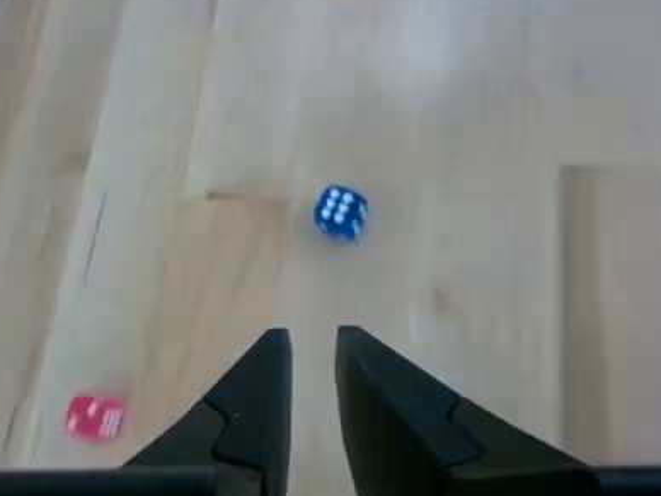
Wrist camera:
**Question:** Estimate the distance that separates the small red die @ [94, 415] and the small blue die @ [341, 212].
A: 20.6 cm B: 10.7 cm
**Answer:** B

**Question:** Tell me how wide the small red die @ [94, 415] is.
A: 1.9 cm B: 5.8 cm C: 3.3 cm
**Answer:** A

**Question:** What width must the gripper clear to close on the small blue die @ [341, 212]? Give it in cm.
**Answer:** 1.8 cm.

